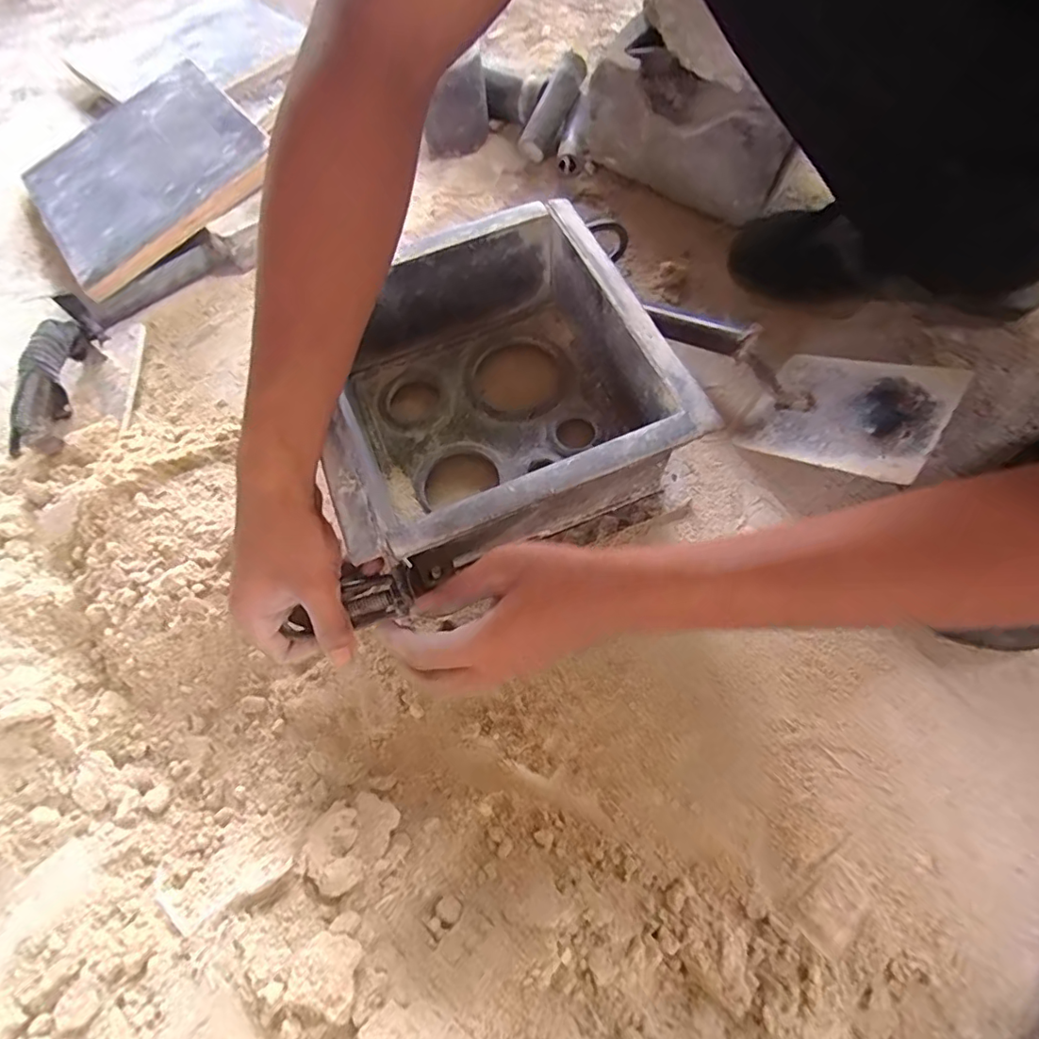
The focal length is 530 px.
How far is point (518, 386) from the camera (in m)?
0.352
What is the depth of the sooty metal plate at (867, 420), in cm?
41.6
